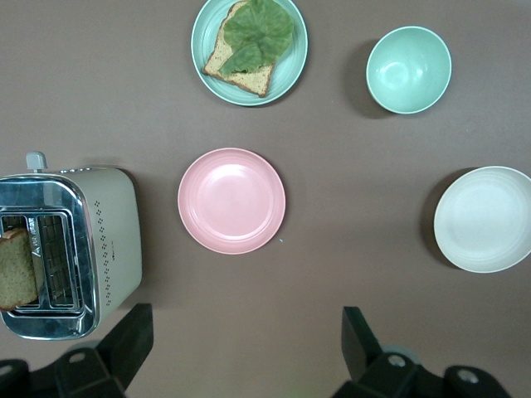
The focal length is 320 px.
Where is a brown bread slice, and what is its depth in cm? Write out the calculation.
Location: (17, 269)
Endpoints: (18, 228), (18, 306)
Apparent size = 306 - 228 = 78 px
Physical size ≈ 11.3 cm
Depth = focal length · physical size / apparent size = 320 · 11.3 / 78 = 46.4 cm
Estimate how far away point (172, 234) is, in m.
0.627
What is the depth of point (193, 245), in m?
0.629
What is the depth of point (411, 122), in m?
0.573
